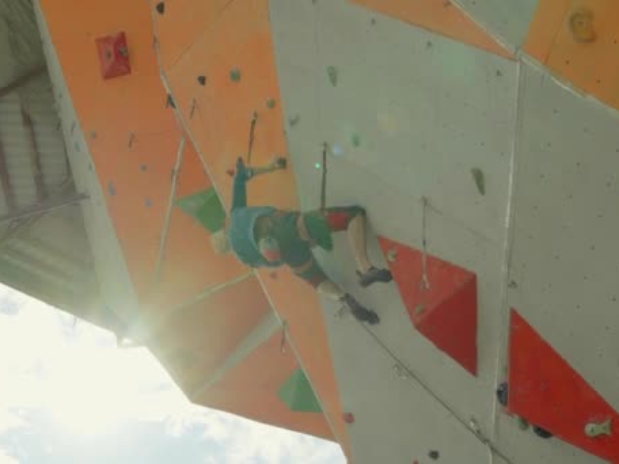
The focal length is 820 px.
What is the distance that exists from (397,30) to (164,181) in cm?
281

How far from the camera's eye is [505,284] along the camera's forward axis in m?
3.54

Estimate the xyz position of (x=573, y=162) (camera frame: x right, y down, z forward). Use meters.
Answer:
(0.97, -0.26, 3.06)

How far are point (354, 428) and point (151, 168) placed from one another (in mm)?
2466

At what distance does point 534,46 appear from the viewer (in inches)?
120

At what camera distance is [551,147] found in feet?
10.2

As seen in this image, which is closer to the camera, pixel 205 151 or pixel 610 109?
pixel 610 109

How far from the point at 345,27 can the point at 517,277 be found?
145 centimetres

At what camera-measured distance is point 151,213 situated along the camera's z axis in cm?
610

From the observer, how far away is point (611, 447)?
3.38 metres

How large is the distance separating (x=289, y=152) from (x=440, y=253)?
3.70 feet

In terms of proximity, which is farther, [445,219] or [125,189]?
[125,189]

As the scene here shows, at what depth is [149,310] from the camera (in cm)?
636

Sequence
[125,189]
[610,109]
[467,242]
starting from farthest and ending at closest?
[125,189], [467,242], [610,109]

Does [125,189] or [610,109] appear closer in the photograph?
[610,109]

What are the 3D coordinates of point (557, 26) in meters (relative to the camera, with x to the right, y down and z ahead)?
(0.88, -0.73, 2.97)

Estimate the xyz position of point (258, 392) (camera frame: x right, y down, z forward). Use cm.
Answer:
(-40, 128, 650)

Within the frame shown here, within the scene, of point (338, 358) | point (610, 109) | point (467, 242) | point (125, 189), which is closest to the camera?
point (610, 109)

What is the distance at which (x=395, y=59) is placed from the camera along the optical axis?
370 cm

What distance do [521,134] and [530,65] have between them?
27 centimetres

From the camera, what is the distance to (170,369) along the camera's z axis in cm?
664

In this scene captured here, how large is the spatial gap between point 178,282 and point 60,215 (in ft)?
5.82

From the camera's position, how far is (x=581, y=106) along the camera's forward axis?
2960mm
